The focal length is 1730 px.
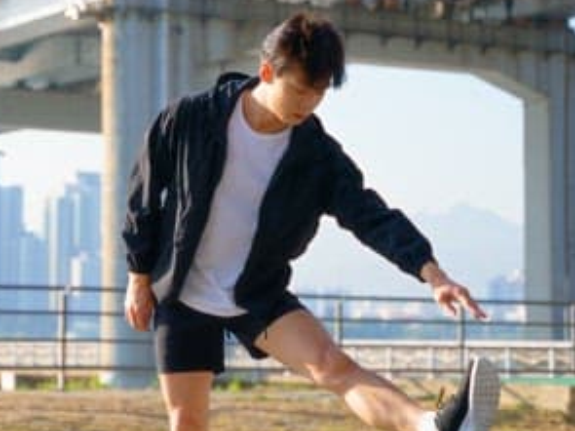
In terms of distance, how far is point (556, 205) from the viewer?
4175 centimetres

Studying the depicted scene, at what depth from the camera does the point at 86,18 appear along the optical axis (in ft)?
118

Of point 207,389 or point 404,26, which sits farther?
point 404,26

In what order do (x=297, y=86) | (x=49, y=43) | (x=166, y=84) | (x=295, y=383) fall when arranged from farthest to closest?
(x=49, y=43), (x=166, y=84), (x=295, y=383), (x=297, y=86)

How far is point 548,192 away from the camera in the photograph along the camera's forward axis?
4189 centimetres

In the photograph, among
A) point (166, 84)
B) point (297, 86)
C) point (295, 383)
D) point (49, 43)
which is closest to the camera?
point (297, 86)

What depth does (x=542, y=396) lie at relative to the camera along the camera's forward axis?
627 inches

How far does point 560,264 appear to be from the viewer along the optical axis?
41498mm

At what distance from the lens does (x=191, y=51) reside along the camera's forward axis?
118ft

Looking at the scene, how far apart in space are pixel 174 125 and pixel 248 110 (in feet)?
0.75

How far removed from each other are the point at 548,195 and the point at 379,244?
3721 centimetres

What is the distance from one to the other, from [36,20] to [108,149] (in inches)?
189

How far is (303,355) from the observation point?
16.8 ft

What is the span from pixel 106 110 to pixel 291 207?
30877 mm

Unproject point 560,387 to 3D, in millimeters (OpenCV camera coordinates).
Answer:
(2438, 1536, 15796)

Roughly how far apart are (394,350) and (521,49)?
9.84 m

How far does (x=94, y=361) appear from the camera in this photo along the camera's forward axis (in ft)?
145

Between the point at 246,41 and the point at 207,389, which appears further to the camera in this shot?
the point at 246,41

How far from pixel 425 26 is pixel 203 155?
34.6 meters

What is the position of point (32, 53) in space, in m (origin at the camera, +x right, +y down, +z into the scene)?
(-7.12, -4.52, 48.03)

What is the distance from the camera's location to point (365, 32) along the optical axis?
1500 inches

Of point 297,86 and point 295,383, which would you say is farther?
point 295,383

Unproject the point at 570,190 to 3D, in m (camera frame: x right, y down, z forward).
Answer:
(6.76, -0.61, 42.18)
